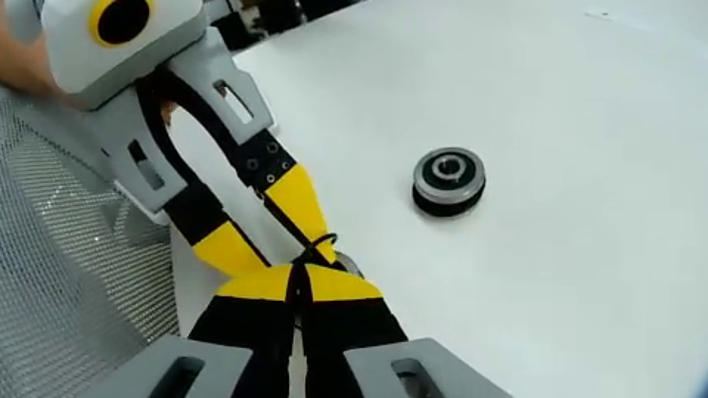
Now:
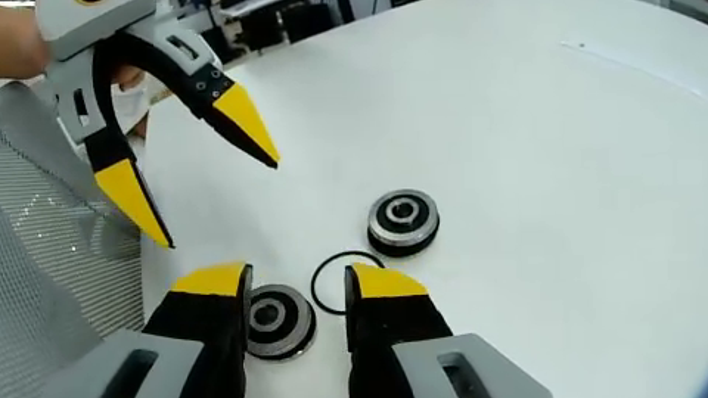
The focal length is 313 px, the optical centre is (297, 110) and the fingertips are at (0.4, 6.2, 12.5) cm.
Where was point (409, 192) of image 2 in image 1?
[454, 150]
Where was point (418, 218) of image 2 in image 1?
[464, 175]
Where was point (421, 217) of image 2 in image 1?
[467, 174]
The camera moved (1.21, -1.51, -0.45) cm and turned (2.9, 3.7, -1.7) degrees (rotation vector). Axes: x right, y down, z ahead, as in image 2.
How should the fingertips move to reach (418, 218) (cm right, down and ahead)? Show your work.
In image 1: (464, 175)
Lens distortion: too large to triangulate
Estimated depth ~ 16.0 cm
Right of the camera ~ 6.8 cm
Down from the camera ~ 6.1 cm
Offset = (right, down, depth) - fingertips = (6.8, 6.1, 16.0) - (0.4, 6.2, 12.5) = (6.4, -0.1, 3.5) cm
Is that point where the fingertips would close? no
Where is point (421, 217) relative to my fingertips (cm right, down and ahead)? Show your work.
In image 1: (467, 174)
Lens distortion: too large to triangulate
Estimated depth ~ 16.0 cm
Right of the camera ~ 7.0 cm
Down from the camera ~ 6.0 cm
Offset = (right, down, depth) - fingertips = (7.0, 6.0, 16.0) - (0.4, 6.2, 12.5) = (6.6, -0.2, 3.5) cm
Is that point where the fingertips would close? no
